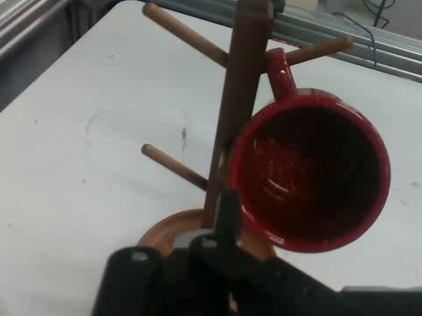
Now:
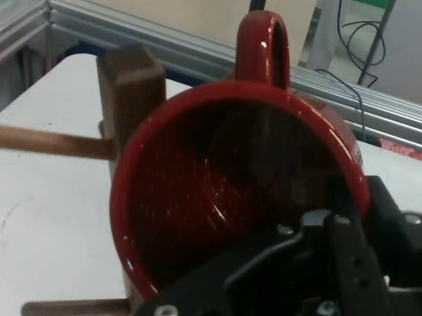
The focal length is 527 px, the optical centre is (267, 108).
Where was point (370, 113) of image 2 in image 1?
[381, 50]
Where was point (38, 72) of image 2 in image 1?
[85, 23]
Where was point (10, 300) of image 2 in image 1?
[100, 182]
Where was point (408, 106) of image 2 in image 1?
[416, 44]
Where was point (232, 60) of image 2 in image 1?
hidden
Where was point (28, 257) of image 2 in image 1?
[109, 153]
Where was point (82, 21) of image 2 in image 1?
out of view
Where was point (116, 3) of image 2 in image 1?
out of view
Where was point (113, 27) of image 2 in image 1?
out of view
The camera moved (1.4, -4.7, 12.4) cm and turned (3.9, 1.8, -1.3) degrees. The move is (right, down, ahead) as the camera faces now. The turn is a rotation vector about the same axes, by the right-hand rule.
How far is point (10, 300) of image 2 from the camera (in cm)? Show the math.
Same point in image 1: (100, 182)
Lens distortion: small
With the camera's turn undone = (100, 182) rotated by (-3.9, -1.8, 1.3) degrees = (77, 216)
Parallax in y = 216 − 300 = -84 px
Pixels from centre = 216 − 108 = 108 px
Depth = (focal length × move down − pixels from centre × move ahead) ÷ parallax = (527 × (-4.7) − 108 × 12.4) ÷ (-84) = (-2476.9 − 1339.2) ÷ (-84) = -3816.1 ÷ (-84) = 45.4 cm
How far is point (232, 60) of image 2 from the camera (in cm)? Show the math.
Same point in image 1: hidden, so can't triangulate
Estimated depth ≈ 92.5 cm
